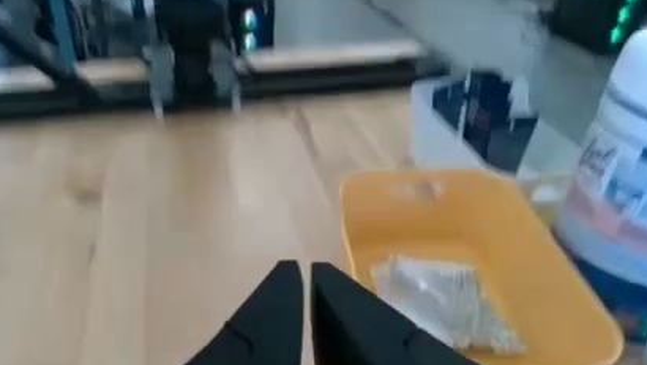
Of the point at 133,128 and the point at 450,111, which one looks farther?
the point at 133,128

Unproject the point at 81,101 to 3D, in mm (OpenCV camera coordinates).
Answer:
(-330, -110, 667)

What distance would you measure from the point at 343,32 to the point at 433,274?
328.5 centimetres

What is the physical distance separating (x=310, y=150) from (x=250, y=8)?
2081mm

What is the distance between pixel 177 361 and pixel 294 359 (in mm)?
333

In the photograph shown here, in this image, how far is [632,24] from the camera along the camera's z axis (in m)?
3.23

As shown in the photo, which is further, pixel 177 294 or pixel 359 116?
pixel 359 116

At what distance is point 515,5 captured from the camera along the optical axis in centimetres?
415.8

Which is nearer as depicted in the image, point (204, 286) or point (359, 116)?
point (204, 286)

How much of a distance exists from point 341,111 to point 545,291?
1.282 ft

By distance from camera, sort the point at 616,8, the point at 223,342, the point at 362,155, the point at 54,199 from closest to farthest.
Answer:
the point at 223,342, the point at 54,199, the point at 362,155, the point at 616,8

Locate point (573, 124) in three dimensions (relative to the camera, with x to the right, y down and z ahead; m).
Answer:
(1.172, -0.274, 2.586)

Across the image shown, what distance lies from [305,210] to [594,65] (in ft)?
10.44

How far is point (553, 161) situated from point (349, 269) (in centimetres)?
29.6

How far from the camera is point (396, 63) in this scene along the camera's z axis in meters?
0.82

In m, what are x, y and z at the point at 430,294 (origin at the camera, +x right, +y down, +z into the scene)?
(0.083, 0.089, 0.419)

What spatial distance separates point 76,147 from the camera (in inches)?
23.78

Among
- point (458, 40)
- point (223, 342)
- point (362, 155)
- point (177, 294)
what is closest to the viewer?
point (223, 342)

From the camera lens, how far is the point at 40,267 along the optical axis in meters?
0.43

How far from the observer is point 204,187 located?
1.798 feet

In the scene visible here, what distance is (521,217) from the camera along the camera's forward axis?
0.42 m

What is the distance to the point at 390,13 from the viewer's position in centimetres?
389.5

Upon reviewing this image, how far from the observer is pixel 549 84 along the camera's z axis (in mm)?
2946
